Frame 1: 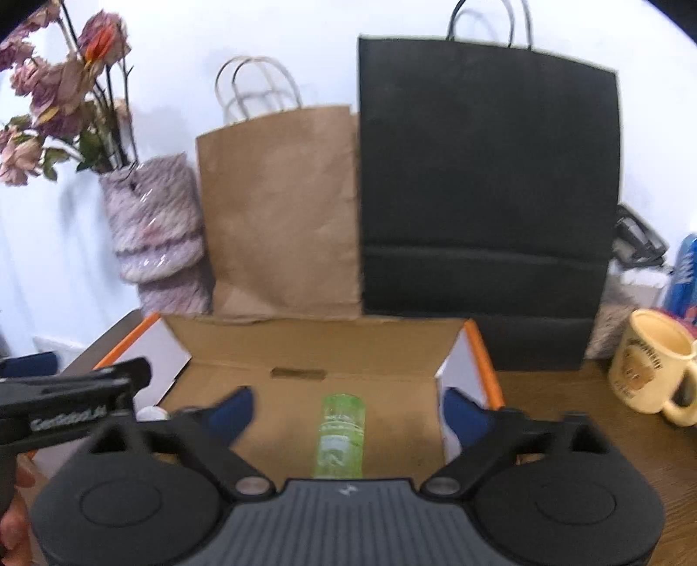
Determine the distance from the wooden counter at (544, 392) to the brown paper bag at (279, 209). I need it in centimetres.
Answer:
33.7 cm
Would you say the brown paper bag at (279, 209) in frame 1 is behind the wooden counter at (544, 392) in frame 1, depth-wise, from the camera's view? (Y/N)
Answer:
Y
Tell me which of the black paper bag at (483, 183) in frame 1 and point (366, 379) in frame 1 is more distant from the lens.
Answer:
point (366, 379) in frame 1
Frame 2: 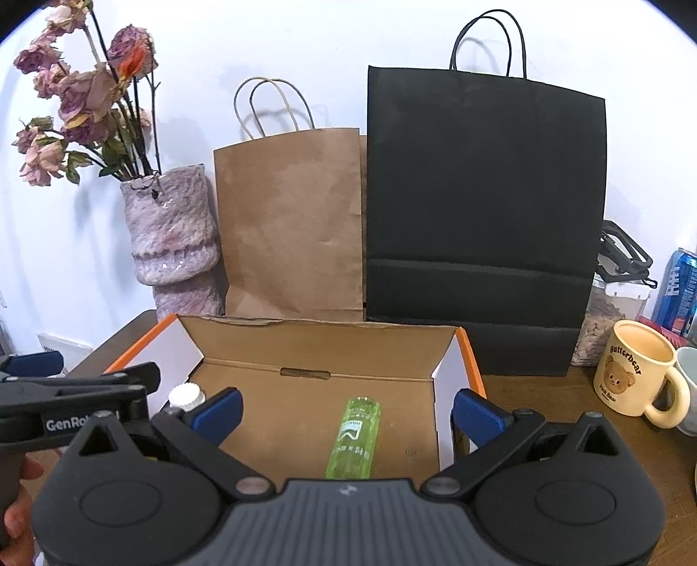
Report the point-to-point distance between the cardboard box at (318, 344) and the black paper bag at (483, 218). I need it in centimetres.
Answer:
21.2 cm
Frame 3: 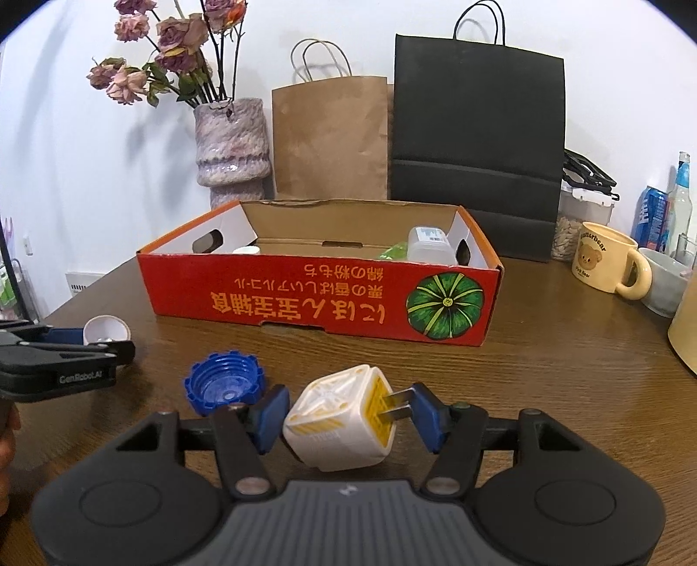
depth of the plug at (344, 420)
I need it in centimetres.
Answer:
11.3 cm
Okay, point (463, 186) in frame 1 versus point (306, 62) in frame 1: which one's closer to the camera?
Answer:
point (463, 186) in frame 1
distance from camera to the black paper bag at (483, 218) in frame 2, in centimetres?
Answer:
28.3 cm
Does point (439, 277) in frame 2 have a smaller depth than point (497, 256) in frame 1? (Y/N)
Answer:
N
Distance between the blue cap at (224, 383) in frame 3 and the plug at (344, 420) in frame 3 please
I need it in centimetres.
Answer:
11.9 cm
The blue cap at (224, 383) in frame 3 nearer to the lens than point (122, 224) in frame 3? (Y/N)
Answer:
Y
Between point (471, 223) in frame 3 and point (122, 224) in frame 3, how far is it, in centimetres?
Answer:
86.8 cm
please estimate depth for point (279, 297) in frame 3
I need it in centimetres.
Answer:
25.7 cm
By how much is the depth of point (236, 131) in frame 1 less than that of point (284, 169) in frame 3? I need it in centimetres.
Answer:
20.4 cm
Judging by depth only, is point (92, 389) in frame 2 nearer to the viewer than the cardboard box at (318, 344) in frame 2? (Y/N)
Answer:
Y
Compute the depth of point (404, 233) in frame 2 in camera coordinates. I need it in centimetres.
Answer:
30.5 cm
